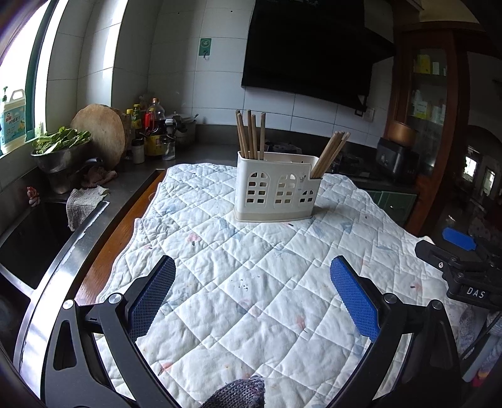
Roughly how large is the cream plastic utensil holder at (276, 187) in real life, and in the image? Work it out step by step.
Real size ≈ 15.5 cm
Edges: (276, 221), (279, 153)
Size in the image = sqrt((279 - 276)^2 + (221 - 153)^2) = 68 px
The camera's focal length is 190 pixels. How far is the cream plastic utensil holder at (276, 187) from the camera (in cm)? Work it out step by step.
Depth = focal length * real size / size in the image = 190 * 15.5 / 68 = 43.3 cm
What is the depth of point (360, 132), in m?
1.269
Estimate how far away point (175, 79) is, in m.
0.968
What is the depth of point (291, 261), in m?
0.329
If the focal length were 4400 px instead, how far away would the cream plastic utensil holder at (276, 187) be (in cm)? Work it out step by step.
Depth = focal length * real size / size in the image = 4400 * 15.5 / 68 = 1002.9 cm
